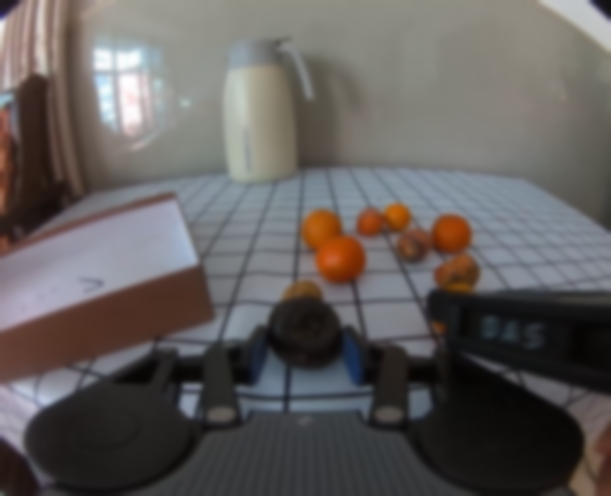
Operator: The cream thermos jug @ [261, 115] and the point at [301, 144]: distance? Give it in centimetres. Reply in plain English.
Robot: The distance is about 16.9 centimeters.
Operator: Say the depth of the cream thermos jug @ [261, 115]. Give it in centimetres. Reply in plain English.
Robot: It's about 43.8 centimeters away.
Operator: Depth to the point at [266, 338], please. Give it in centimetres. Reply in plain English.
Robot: It's 14.0 centimeters away.
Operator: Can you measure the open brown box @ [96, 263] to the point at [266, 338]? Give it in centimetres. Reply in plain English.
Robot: Around 26.2 centimeters, point to point.
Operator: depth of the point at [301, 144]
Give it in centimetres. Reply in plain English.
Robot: That's 59.3 centimeters.
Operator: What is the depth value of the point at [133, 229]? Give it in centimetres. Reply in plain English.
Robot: Maybe 32.0 centimeters.
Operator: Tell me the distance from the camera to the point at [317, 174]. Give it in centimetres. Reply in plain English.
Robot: It's roughly 54.2 centimeters from the lens.
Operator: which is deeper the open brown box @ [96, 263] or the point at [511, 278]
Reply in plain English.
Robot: Looks like the open brown box @ [96, 263].
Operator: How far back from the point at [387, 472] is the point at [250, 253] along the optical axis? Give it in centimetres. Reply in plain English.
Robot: My estimate is 23.9 centimeters.
